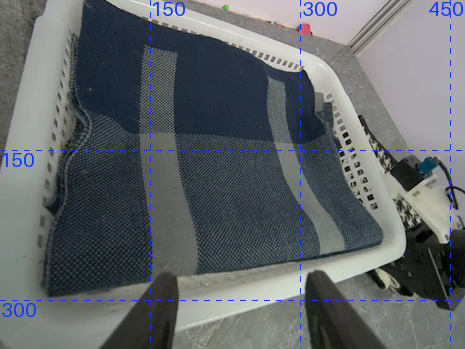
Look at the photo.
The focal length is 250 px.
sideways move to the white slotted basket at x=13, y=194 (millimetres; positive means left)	116
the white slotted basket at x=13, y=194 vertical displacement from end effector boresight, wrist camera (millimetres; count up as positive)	9
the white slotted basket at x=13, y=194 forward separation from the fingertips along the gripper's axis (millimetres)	40
